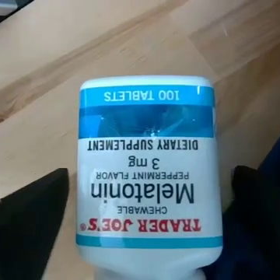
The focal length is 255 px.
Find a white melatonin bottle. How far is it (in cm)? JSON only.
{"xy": [150, 156], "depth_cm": 8.6}
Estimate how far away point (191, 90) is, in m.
0.088
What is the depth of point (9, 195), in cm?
7.8
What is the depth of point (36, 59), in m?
0.141
